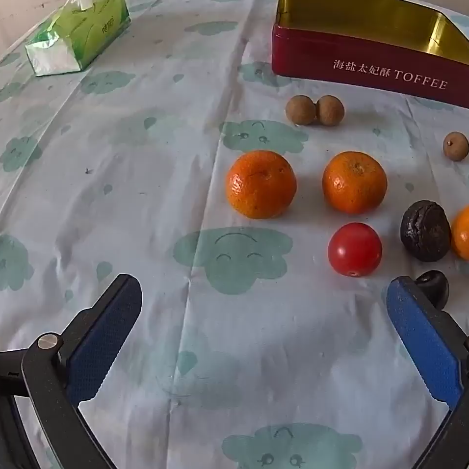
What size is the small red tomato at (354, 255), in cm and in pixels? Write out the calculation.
Actual span ≈ 3.0 cm
Endpoints: (354, 222), (354, 276)
Span in the image = 276 - 222 = 54 px
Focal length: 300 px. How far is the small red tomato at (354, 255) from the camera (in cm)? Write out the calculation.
Distance from the camera = focal length · actual span / span in the image = 300 · 3.0 / 54 = 16.7 cm
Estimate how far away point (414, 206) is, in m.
0.166
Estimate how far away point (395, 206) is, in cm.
19.5
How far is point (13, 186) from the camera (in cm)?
19.9
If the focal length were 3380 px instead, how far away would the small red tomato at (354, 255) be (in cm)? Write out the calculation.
Distance from the camera = focal length · actual span / span in the image = 3380 · 3.0 / 54 = 187.8 cm
